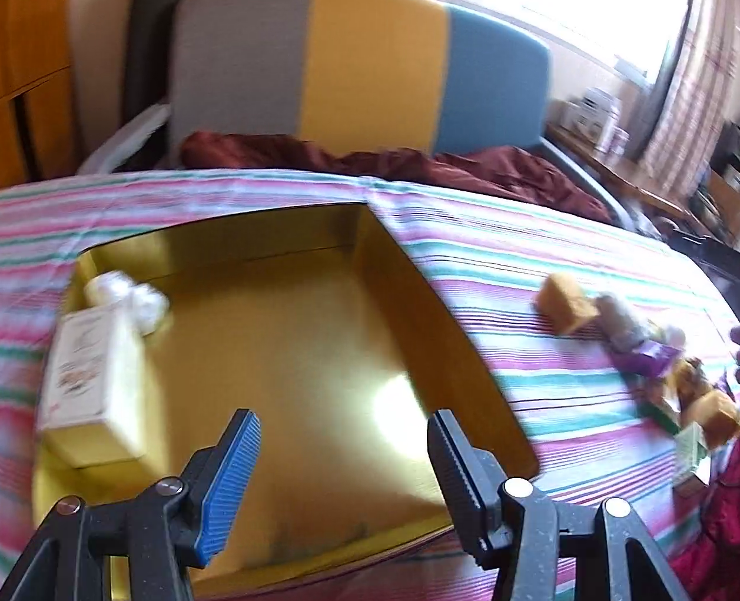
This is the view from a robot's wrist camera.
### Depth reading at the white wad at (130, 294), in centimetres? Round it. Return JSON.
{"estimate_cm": 24}

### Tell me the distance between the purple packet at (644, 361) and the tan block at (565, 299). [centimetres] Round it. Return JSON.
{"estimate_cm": 12}

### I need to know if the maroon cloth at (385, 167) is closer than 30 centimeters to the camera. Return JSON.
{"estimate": false}

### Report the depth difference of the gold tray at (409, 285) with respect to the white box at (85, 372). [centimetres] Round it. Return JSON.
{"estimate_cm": 12}

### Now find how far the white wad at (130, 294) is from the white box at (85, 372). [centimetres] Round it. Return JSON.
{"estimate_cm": 9}

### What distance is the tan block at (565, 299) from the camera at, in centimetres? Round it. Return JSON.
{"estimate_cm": 33}

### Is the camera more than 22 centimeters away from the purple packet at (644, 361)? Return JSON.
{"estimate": true}

